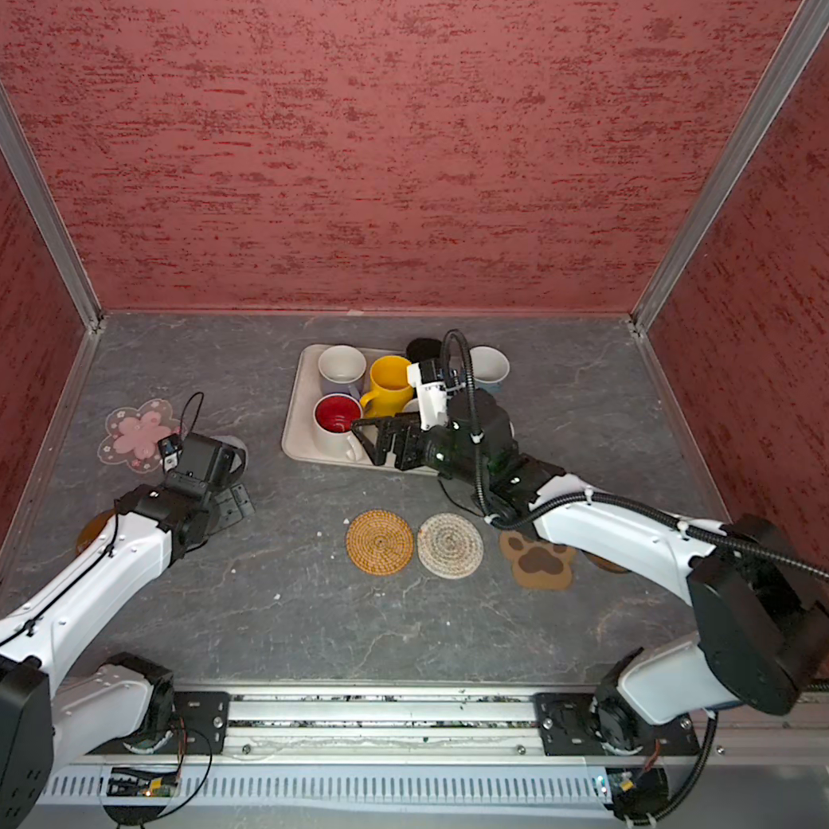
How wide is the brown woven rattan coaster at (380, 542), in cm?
10.2
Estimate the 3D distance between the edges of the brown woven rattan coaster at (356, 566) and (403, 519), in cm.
10.6
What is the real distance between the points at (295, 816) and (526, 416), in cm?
71.7
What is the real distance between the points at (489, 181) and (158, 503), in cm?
77.8
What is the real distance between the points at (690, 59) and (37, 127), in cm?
102.8
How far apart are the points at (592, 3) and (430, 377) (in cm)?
56.9
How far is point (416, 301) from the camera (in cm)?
125.5
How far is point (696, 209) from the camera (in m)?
1.044
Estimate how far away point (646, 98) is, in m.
0.907
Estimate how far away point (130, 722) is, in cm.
62.7
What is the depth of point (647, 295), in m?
1.209
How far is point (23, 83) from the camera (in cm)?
89.9
